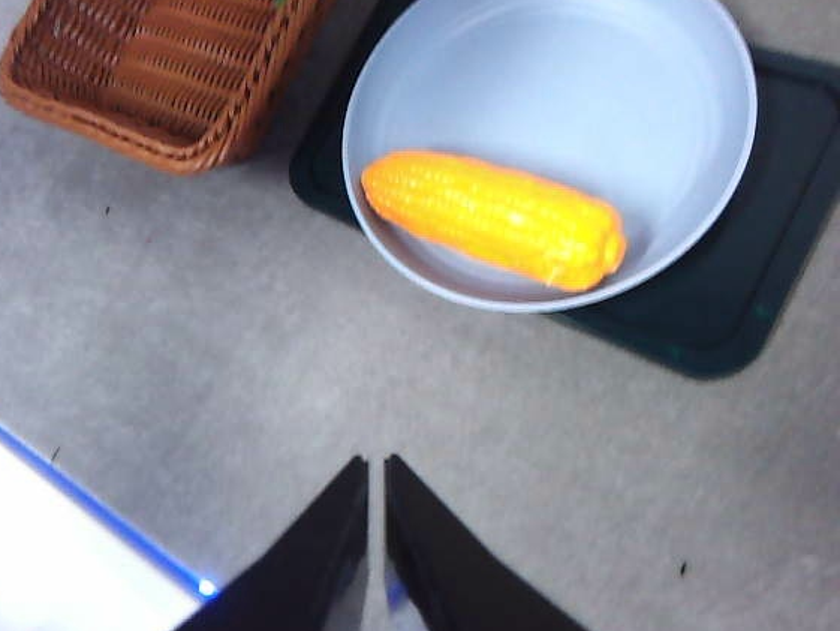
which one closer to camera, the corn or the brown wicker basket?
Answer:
The corn.
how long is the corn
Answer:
139 millimetres.
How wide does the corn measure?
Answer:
46 millimetres.
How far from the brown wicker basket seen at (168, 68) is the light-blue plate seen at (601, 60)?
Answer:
276 millimetres.
